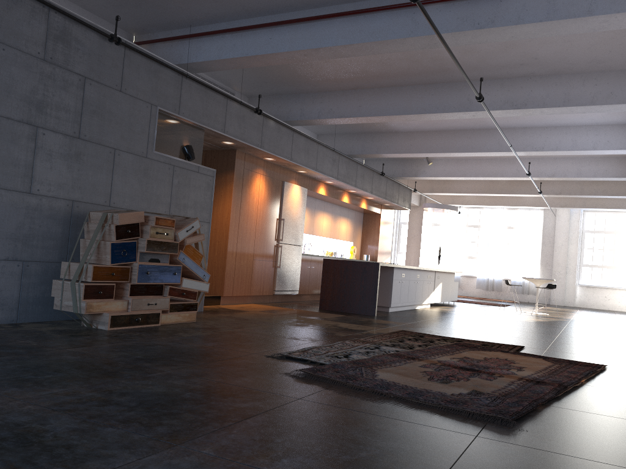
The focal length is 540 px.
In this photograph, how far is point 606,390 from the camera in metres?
4.52

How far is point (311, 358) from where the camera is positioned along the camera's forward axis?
4.75m

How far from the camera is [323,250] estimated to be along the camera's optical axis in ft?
46.9

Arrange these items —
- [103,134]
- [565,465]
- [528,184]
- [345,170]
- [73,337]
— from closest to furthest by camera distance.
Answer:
[565,465] < [73,337] < [103,134] < [345,170] < [528,184]

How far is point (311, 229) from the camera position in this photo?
13.1 meters

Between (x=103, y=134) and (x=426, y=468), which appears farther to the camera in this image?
(x=103, y=134)

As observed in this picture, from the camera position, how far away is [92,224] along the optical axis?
19.2ft

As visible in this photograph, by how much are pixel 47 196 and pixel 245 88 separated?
5.09 meters

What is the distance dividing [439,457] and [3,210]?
486cm

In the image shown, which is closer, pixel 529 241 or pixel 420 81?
pixel 420 81

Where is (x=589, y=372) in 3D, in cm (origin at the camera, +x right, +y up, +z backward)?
(242, -121, -518)

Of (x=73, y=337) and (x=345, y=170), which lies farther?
(x=345, y=170)

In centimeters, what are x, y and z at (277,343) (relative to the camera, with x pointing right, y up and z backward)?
(-61, -100, -559)

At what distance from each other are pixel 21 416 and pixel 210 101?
613 cm

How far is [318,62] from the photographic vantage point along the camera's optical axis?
27.6 ft

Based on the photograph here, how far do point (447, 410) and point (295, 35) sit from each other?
509 centimetres

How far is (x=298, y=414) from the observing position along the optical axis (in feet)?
10.00

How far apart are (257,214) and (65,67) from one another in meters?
4.70

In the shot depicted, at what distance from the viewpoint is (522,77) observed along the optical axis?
27.2 ft

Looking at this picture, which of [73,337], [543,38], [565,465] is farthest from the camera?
[543,38]

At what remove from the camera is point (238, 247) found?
9.61 metres

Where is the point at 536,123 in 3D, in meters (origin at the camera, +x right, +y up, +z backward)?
(3.96, 2.43, -10.70)

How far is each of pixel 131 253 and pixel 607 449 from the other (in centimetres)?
489
